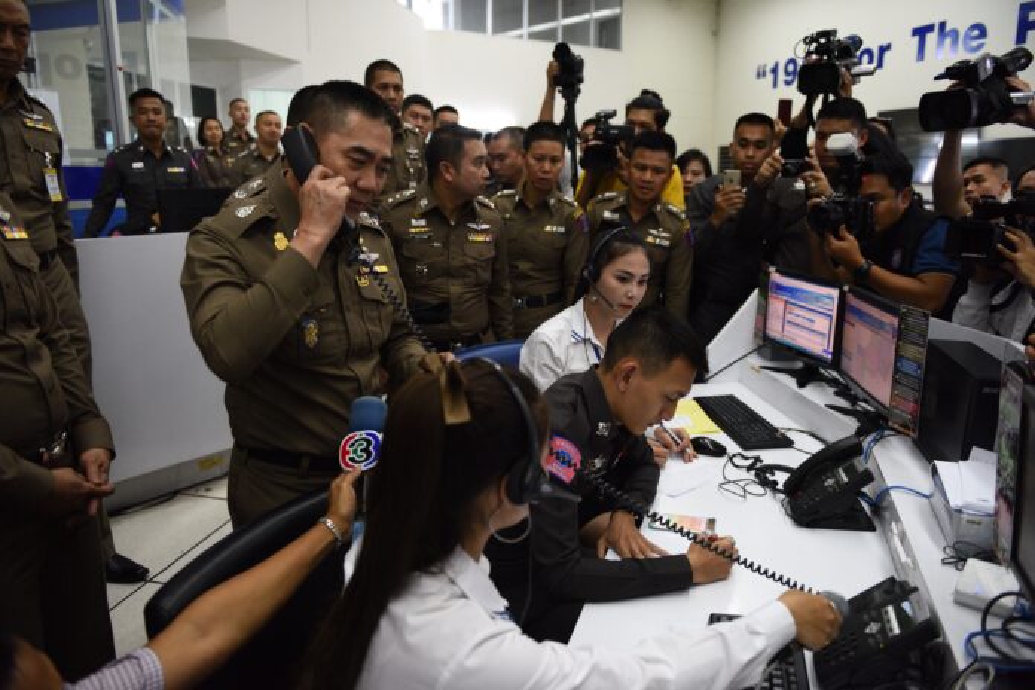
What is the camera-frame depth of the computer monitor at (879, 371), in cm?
168.3
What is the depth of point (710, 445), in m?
1.861
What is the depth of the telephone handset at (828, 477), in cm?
145.7
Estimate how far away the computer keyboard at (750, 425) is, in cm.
202.0
